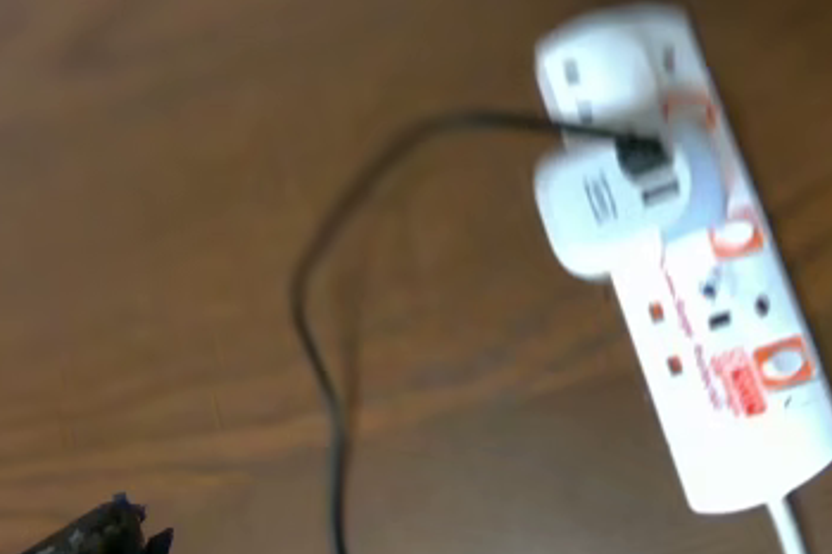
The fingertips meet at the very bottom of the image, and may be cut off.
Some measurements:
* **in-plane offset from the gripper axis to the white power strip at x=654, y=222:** right by 2.1 in; down by 1.3 in
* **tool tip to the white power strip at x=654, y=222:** 8.0 in
